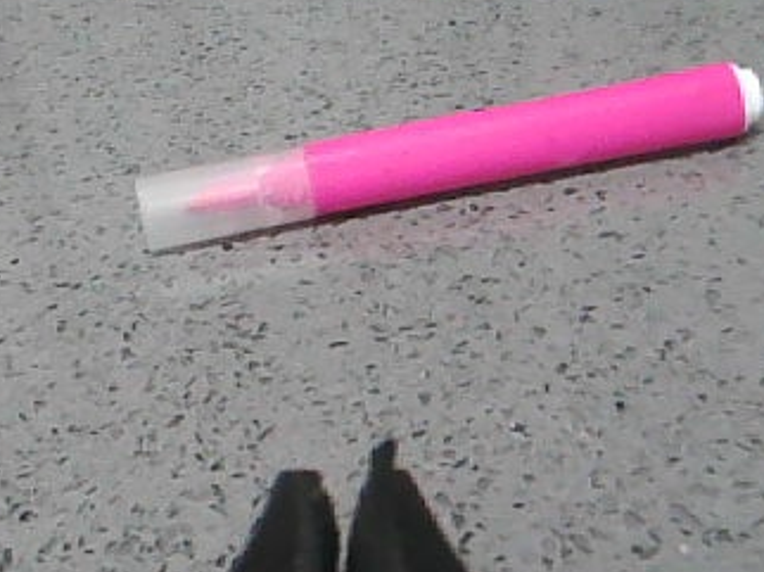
How far should the jaws open to grab the pen near (449, 155)?

0.6 inches

Give me the range from the camera to the pen near (449, 155).

9.2 inches

how long the pen near (449, 155) in real life

5.1 inches

